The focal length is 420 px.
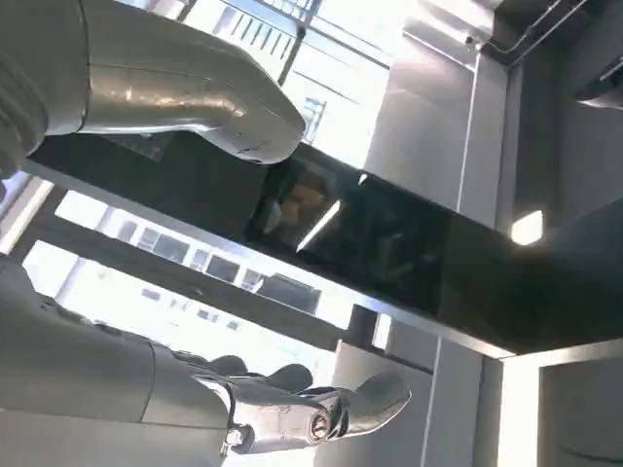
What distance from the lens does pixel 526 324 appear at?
0.493 m

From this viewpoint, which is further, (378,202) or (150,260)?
(150,260)

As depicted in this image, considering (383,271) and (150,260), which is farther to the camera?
(150,260)

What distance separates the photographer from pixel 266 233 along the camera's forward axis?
43.6 centimetres

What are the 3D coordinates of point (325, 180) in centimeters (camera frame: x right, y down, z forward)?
(1.5, -6.0, 47.8)

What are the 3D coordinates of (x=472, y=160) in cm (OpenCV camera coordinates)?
(147.9, -67.7, 392.1)

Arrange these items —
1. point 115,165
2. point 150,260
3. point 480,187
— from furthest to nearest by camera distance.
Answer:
1. point 480,187
2. point 150,260
3. point 115,165

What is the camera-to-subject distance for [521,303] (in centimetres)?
50.7

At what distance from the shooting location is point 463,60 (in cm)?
444.1

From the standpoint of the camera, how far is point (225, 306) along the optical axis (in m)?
2.864

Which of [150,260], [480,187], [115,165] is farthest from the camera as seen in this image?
[480,187]

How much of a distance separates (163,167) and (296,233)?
0.501ft

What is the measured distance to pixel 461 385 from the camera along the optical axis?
277.3 cm

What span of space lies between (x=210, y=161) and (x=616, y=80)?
38.57 inches

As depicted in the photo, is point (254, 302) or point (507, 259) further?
point (254, 302)

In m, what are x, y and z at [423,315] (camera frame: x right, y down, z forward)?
(0.123, 0.090, 0.464)

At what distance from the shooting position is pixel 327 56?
400.5cm

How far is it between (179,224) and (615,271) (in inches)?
17.17

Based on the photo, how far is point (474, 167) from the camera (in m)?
3.895

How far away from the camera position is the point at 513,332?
49.2 centimetres

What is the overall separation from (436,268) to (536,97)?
4371 millimetres

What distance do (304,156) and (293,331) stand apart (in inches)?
102.73

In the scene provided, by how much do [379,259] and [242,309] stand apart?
99.96 inches
